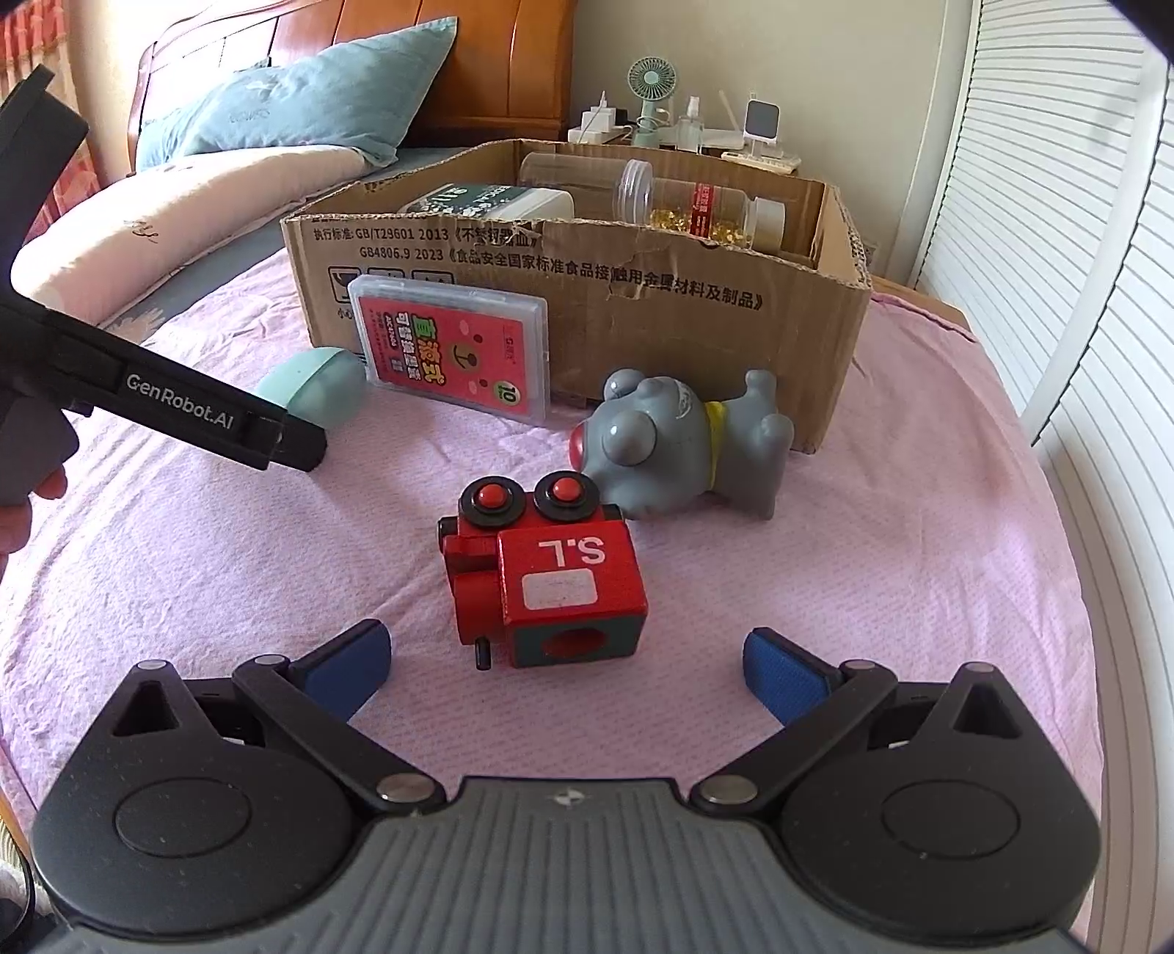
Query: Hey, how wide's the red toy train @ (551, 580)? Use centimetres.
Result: 5.1 cm.
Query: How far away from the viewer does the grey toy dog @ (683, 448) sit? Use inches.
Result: 6.6 in.
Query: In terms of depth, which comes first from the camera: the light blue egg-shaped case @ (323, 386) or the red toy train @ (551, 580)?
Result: The red toy train.
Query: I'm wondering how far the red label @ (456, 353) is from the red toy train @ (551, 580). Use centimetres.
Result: 11.4 cm.
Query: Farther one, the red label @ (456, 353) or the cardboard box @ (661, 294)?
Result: The red label.
